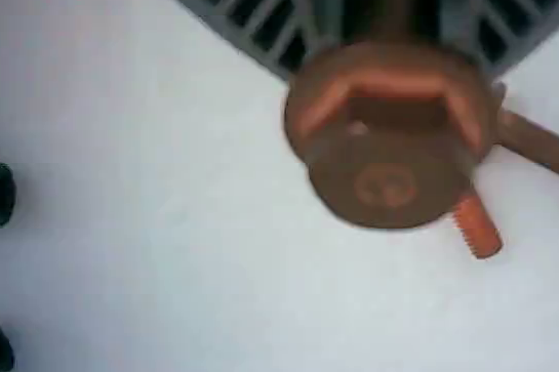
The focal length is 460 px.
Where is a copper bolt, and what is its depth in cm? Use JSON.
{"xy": [480, 232], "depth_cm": 25.8}
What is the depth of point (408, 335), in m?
0.26
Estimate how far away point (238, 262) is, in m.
0.27
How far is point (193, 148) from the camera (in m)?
0.28
